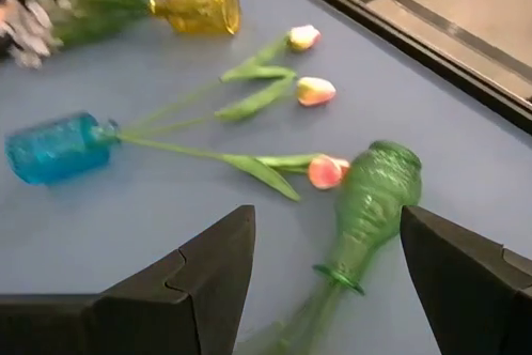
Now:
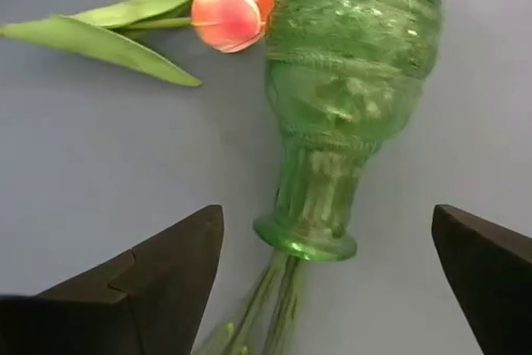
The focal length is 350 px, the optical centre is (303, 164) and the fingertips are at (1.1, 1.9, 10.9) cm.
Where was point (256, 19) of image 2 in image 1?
[338, 174]
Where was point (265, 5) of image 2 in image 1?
[343, 169]
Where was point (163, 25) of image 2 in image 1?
[292, 170]
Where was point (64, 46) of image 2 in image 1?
[245, 168]
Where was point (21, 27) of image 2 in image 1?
[229, 157]
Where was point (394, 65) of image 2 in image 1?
[396, 199]
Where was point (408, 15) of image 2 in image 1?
[404, 181]
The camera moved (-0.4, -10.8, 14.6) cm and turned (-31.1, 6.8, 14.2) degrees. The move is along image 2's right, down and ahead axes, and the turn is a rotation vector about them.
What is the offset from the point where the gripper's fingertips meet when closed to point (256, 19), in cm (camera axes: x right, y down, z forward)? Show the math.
Match in image 1: (338, 174)
Lens distortion: small
With the camera's turn undone = (338, 174) rotated by (31.1, -6.8, -14.2) degrees = (273, -37)
Disparity in y = -37 - 19 = -56 px
Pixels from centre = -37 - 164 = -201 px
Depth = (focal length * move down - pixels from centre * move ahead) / disparity = (350 * (-10.8) - (-201) * 14.6) / (-56) = (-3780 - (-2934.6)) / (-56) = -845.4 / (-56) = 15.1 cm
Right of the camera = (x - centre x) * depth / focal length = (256 - 303) * 15.1 / 350 = -2.0 cm
Down from the camera = (y - centre y) * depth / focal length = (19 - 164) * 15.1 / 350 = -6.3 cm
From the fingertips = (right, down, depth) - fingertips = (-2.0, -6.3, 15.1) - (1.1, 1.9, 10.9) = (-3.1, -8.2, 4.2) cm
Between the fingers? no
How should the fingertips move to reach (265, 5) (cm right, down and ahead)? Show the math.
Match in image 1: (343, 169)
Lens distortion: small
With the camera's turn undone = (343, 169) rotated by (31.1, -6.8, -14.2) degrees = (277, -44)
Disparity in y = -44 - 5 = -49 px
Pixels from centre = -44 - 164 = -208 px
Depth = (focal length * move down - pixels from centre * move ahead) / disparity = (350 * (-10.8) - (-208) * 14.6) / (-49) = (-3780 - (-3036.8)) / (-49) = -743.2 / (-49) = 15.2 cm
Right of the camera = (x - centre x) * depth / focal length = (265 - 303) * 15.2 / 350 = -1.7 cm
Down from the camera = (y - centre y) * depth / focal length = (5 - 164) * 15.2 / 350 = -6.9 cm
From the fingertips = (right, down, depth) - fingertips = (-1.7, -6.9, 15.2) - (1.1, 1.9, 10.9) = (-2.8, -8.8, 4.3) cm
Between the fingers? no
